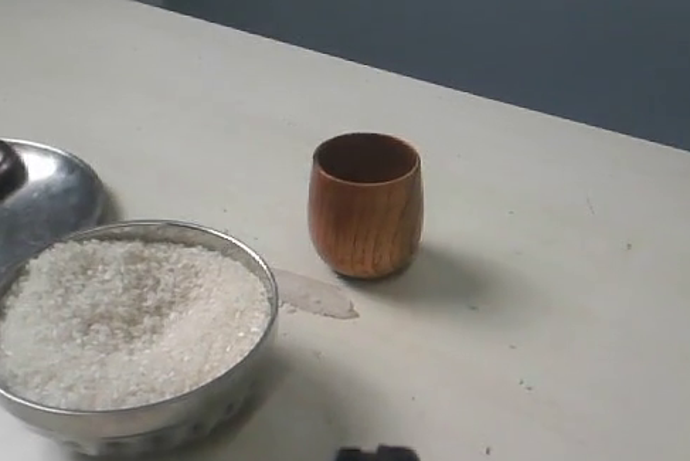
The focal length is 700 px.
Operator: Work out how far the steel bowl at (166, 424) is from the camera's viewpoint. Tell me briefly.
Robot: From where the picture was taken, the steel bowl at (166, 424) is about 30.2 cm away.
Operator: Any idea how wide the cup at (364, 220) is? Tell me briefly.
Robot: The cup at (364, 220) is approximately 7.0 cm in width.
